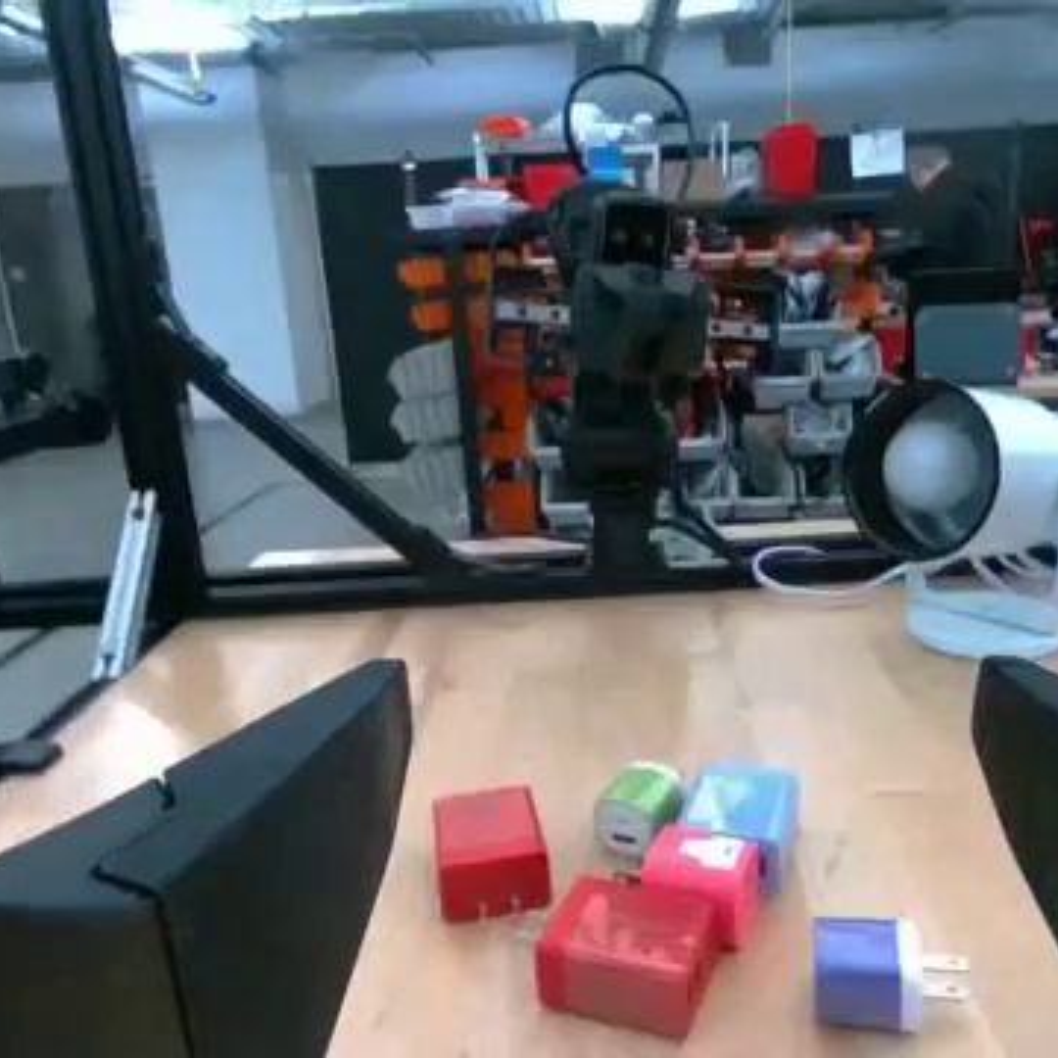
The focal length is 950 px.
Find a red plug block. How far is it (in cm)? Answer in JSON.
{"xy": [492, 850], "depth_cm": 38.4}
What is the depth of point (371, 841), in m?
0.092
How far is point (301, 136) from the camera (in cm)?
481.3
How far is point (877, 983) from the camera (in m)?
0.305
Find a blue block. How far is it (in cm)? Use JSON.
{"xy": [747, 794], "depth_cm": 40.9}
